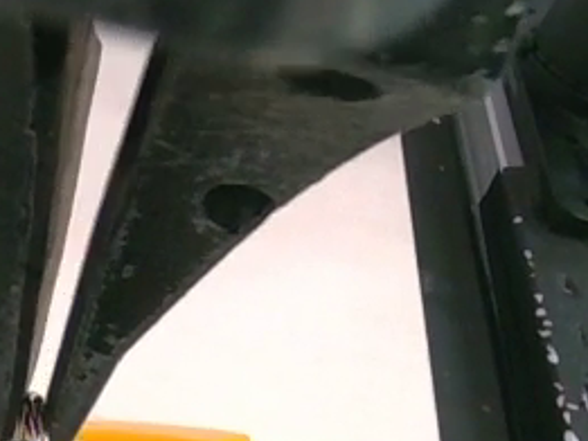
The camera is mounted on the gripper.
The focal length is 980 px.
lens-to-spot at pixel (359, 340) distance: 32.1 cm
depth at the spot at pixel (12, 194): 10.7 cm
the spot at pixel (368, 329) distance to camera: 32.6 cm
the spot at pixel (548, 104) depth (from camera): 43.8 cm
the spot at pixel (580, 176) depth (from camera): 40.7 cm
nearest to cam (the spot at pixel (190, 383)|the spot at pixel (478, 259)): The spot at pixel (190, 383)
